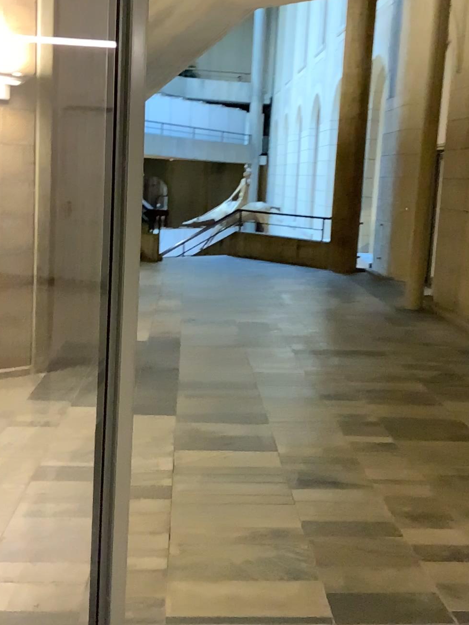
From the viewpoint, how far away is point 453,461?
4.40 meters

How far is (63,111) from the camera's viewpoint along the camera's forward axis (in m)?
1.85

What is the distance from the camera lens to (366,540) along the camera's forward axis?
3415 millimetres

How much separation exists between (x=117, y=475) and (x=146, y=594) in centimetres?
125

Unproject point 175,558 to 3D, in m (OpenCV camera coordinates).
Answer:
(-0.24, 1.00, 3.20)

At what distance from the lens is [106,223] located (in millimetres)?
1770

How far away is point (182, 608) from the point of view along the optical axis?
282 centimetres

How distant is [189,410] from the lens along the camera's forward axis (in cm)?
505

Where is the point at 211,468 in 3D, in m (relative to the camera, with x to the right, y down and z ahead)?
(-0.12, 0.83, 4.17)

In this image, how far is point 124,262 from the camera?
1765mm

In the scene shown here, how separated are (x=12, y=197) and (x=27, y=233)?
91mm

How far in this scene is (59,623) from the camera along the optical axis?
266 cm

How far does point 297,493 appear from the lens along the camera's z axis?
3.89 metres

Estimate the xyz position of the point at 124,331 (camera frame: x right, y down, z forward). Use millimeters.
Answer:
(-254, 43, 1803)
